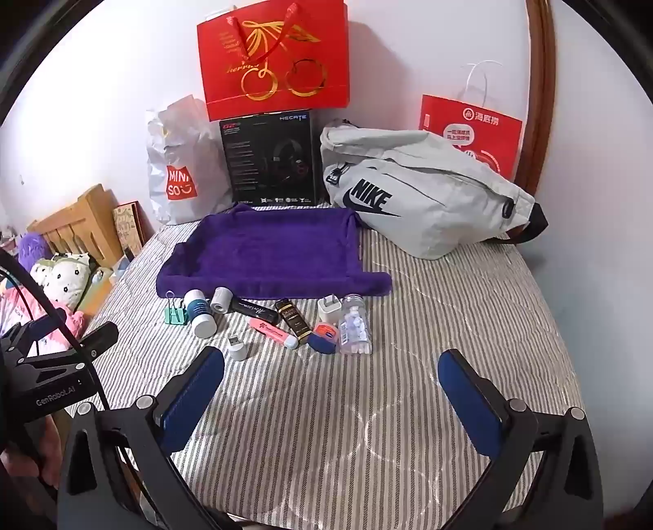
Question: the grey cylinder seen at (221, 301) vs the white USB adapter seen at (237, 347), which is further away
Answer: the grey cylinder

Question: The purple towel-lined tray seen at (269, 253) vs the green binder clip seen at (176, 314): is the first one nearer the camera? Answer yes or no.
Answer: no

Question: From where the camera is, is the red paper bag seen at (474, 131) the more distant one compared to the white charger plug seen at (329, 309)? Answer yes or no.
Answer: yes

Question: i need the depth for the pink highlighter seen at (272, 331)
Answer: 321 millimetres

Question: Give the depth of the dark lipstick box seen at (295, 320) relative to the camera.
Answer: 336 millimetres

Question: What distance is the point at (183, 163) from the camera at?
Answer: 424 millimetres

